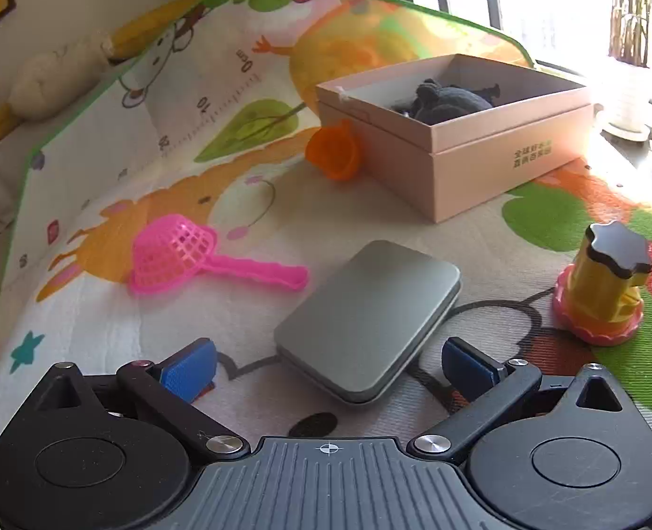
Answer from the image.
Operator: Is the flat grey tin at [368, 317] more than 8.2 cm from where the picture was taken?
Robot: yes
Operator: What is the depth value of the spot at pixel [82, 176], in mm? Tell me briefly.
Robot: Relative to the camera, the spot at pixel [82, 176] sits at a depth of 578 mm.
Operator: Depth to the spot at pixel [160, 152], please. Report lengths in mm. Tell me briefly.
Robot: The estimated depth of the spot at pixel [160, 152] from the camera is 542 mm.
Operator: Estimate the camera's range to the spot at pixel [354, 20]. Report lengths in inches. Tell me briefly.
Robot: The camera is separated from the spot at pixel [354, 20] by 17.3 in.
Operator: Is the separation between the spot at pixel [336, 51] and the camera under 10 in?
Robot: no
